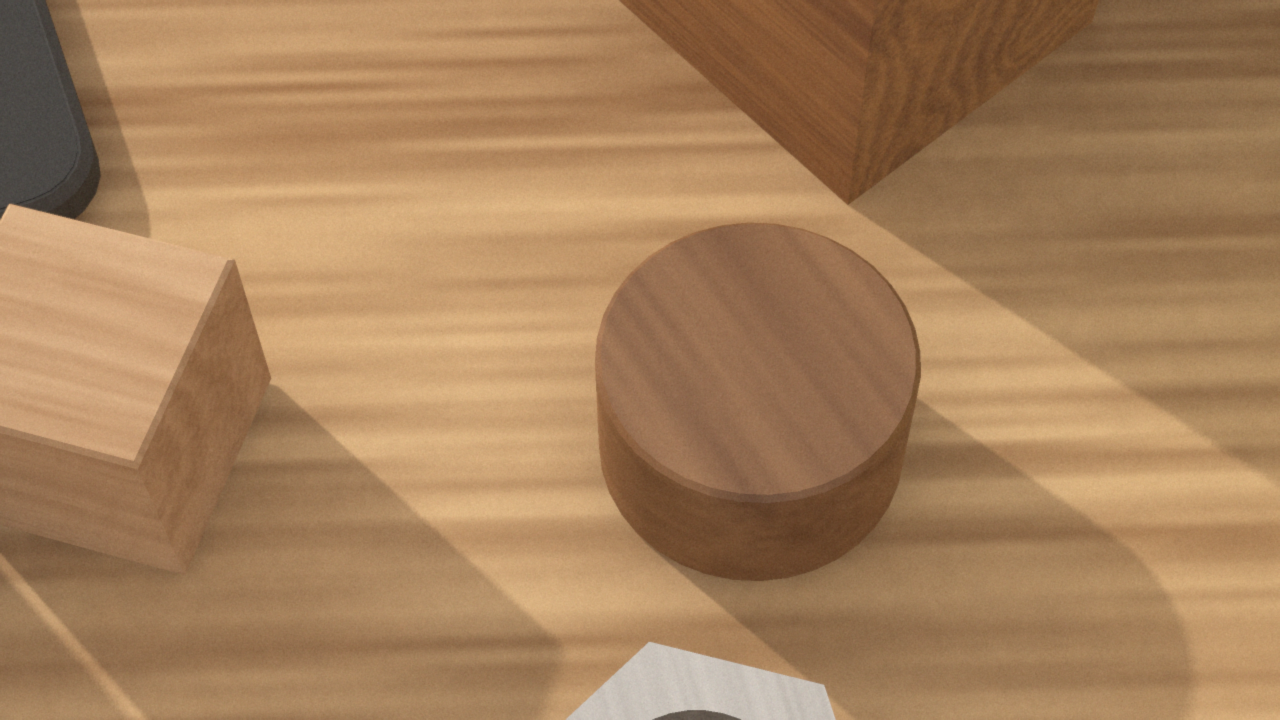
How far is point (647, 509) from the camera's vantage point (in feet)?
0.937

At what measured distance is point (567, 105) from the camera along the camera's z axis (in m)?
0.334

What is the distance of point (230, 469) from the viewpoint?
30.0 cm

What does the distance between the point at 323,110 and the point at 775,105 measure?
0.071 meters

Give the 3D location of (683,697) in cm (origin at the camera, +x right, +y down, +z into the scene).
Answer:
(0.5, 4.1, 26.2)

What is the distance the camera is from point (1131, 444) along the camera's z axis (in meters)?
0.303

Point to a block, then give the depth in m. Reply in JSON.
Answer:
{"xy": [119, 386], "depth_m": 0.271}

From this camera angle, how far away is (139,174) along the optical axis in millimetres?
327

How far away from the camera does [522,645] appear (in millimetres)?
287

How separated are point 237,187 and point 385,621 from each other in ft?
0.252

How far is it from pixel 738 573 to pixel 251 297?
0.278ft

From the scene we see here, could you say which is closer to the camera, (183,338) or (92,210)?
(183,338)

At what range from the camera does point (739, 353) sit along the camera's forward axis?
0.281m

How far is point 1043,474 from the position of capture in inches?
11.82

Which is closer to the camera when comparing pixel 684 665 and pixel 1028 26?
pixel 684 665

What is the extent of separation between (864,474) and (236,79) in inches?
4.96

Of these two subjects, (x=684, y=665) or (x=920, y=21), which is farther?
(x=920, y=21)

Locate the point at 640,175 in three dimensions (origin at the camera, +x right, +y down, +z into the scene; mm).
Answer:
(0, -28, 327)
